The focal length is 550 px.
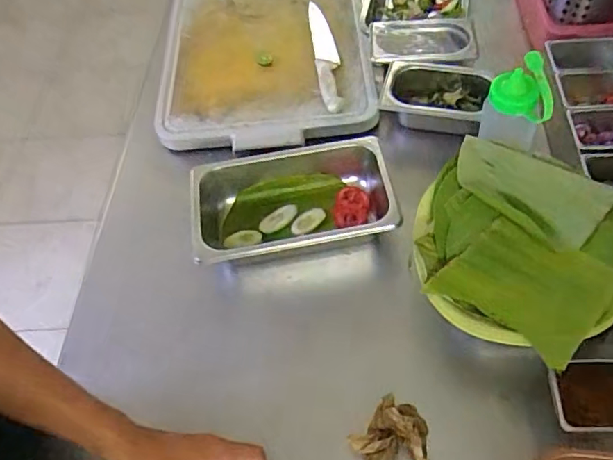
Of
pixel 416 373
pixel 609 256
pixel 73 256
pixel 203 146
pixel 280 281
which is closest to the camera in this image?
pixel 609 256

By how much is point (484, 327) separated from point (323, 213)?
0.294m

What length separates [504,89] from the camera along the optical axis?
608 mm

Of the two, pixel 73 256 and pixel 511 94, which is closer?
pixel 511 94

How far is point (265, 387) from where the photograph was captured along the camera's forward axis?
644 millimetres

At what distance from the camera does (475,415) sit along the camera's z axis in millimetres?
584

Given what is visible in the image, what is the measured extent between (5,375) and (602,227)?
0.591m

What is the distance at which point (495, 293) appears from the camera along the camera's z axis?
55.7cm

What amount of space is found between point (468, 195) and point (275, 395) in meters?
0.321

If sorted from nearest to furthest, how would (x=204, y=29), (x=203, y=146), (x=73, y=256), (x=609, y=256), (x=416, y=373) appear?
(x=609, y=256) → (x=416, y=373) → (x=203, y=146) → (x=204, y=29) → (x=73, y=256)

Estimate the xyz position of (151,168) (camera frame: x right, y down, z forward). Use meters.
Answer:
(-0.618, -0.247, 2.267)

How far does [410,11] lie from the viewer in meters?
0.970

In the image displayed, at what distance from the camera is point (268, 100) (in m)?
0.867

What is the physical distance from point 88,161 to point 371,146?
5.973ft

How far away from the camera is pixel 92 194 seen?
2293mm

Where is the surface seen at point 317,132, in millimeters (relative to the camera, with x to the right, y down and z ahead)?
(17, -146, 821)

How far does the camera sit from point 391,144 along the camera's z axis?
2.721 ft

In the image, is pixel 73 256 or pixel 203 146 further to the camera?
pixel 73 256

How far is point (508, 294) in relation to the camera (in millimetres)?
553

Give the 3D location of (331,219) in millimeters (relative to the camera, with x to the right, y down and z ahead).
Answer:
(35, -14, 756)

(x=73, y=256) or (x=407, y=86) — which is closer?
(x=407, y=86)

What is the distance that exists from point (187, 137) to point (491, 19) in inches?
23.58

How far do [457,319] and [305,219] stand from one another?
0.279 metres
